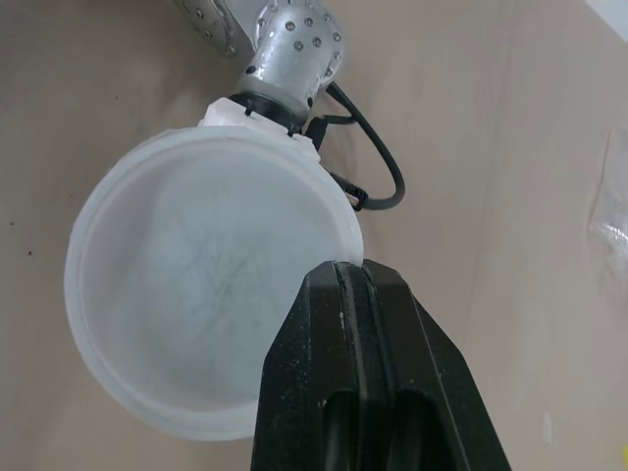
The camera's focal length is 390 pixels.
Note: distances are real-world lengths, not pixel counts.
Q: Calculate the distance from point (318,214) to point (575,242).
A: 15.8 inches
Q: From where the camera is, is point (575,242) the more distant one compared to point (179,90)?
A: Yes
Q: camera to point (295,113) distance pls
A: 8.6 inches
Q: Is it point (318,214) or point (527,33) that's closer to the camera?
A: Point (318,214)
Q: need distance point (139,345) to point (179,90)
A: 7.9 inches
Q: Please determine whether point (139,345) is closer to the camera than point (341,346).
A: No
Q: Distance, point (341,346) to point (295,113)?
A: 7.1 inches
